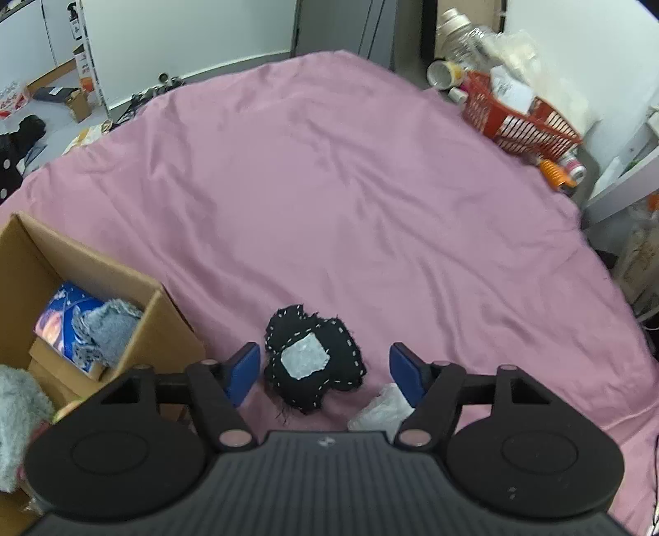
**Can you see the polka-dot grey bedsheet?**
no

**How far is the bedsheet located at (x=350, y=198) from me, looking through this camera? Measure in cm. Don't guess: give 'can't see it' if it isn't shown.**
26.0 centimetres

